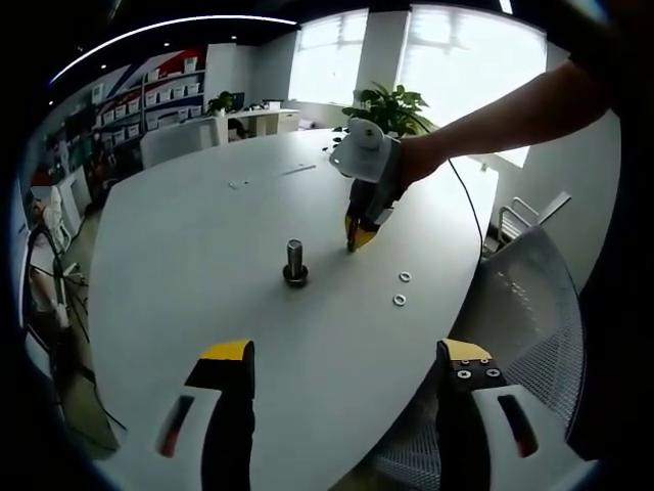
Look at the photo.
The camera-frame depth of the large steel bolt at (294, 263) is 27.7 centimeters.
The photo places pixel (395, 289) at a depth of 31.1 centimeters.
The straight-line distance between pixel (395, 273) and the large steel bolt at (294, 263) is 16.3 centimeters.
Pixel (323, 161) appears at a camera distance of 75.7 centimeters.
